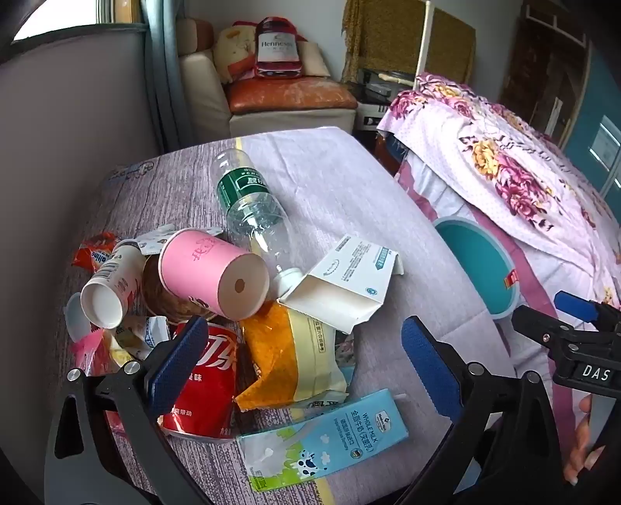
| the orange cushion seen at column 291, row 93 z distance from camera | 96 cm |
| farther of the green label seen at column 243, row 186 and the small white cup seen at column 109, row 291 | The green label |
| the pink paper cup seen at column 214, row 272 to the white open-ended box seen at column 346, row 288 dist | 10 cm |
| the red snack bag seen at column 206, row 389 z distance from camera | 14 cm |
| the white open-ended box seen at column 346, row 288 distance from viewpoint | 17 cm |
